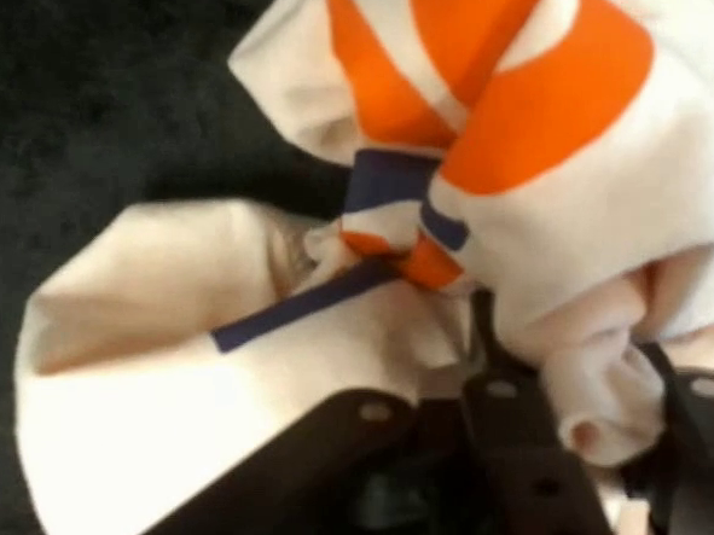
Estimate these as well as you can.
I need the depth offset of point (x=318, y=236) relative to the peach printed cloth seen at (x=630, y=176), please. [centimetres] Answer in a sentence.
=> Seen from the camera, point (x=318, y=236) lies further off than the peach printed cloth seen at (x=630, y=176) by about 5.0 cm.
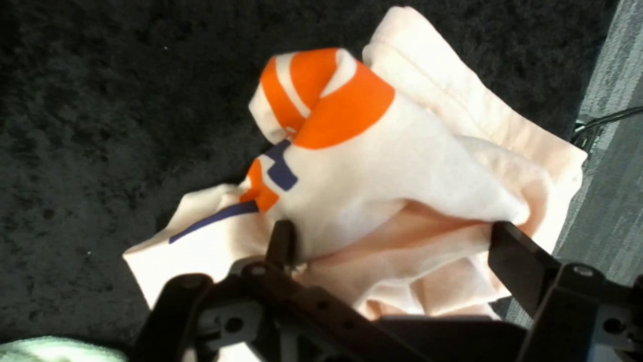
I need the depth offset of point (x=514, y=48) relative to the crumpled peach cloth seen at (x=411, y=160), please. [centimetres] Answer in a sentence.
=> Seen from the camera, point (x=514, y=48) lies further off than the crumpled peach cloth seen at (x=411, y=160) by about 4.6 cm.
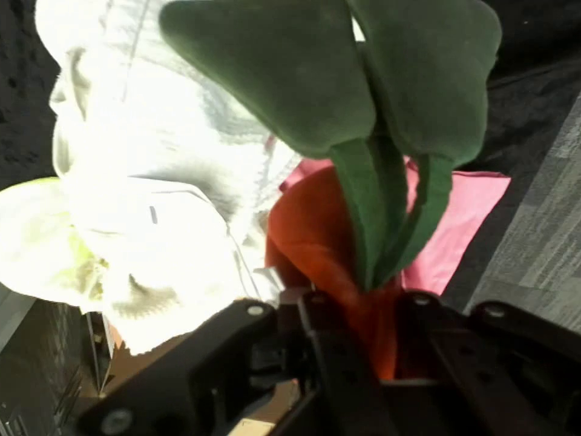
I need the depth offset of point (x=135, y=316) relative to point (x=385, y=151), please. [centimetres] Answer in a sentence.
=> Seen from the camera, point (x=135, y=316) lies further off than point (x=385, y=151) by about 19.7 cm.
